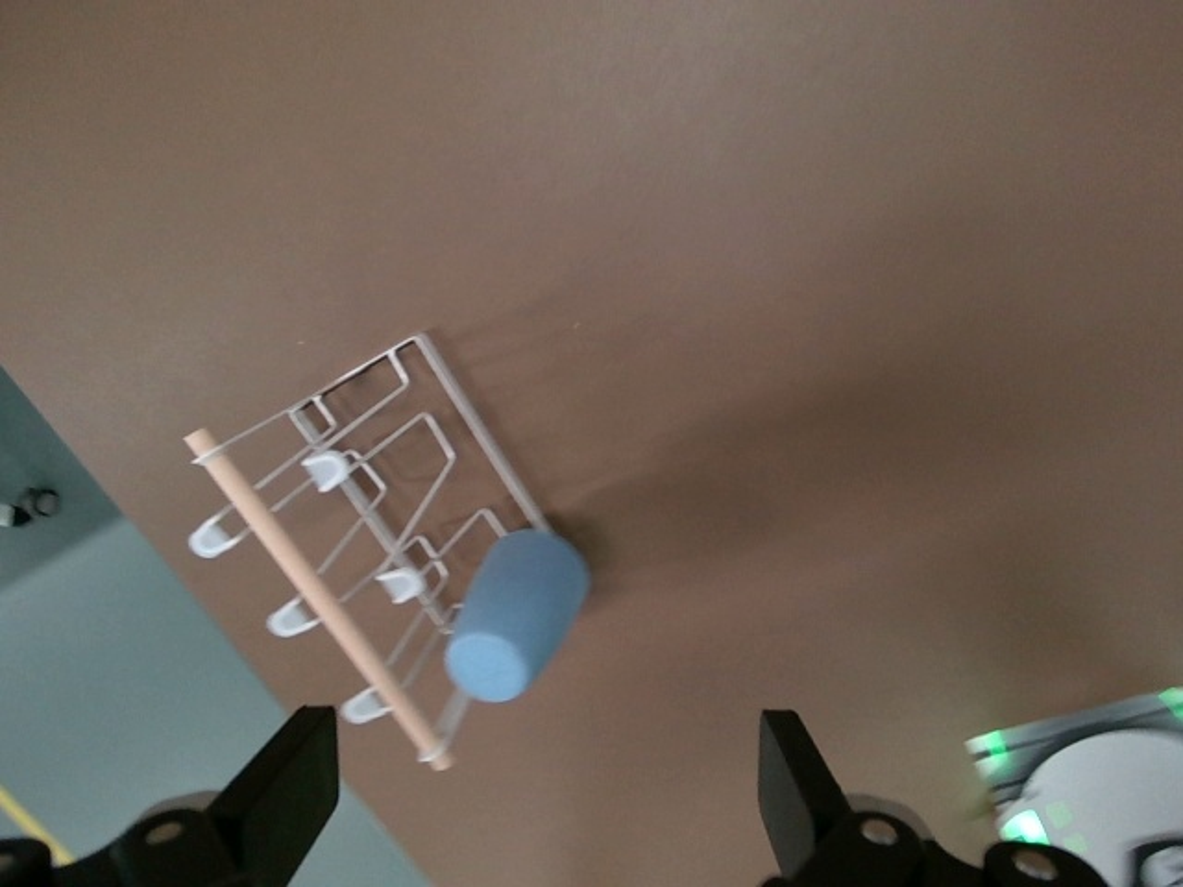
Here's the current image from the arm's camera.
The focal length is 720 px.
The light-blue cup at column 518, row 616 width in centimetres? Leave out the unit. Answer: 7.1
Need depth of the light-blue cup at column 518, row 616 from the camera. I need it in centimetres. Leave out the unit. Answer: 45.2
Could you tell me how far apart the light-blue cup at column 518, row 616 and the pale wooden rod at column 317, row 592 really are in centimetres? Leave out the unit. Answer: 12.1
